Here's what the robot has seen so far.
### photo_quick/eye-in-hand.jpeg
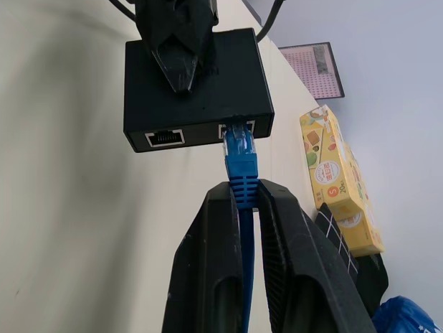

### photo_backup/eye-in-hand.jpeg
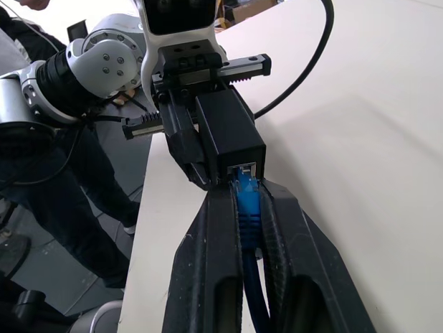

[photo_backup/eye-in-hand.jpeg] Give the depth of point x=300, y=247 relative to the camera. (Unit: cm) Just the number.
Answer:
6.3
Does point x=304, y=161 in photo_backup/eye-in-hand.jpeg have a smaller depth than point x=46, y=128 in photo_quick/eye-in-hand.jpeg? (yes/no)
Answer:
No
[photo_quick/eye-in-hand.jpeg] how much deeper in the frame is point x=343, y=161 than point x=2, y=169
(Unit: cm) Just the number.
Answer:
35.8
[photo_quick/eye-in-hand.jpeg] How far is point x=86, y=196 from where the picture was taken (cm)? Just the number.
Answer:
17.3
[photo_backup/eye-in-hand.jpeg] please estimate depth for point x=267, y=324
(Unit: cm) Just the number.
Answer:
6.9
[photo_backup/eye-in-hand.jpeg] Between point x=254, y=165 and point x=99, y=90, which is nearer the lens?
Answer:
point x=254, y=165
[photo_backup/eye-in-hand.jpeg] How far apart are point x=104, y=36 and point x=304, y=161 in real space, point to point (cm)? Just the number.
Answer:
19.9
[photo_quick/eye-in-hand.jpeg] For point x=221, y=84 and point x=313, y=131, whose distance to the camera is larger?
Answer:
point x=313, y=131
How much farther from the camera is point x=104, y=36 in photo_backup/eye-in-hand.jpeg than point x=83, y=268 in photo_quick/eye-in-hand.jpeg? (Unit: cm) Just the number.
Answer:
7.3
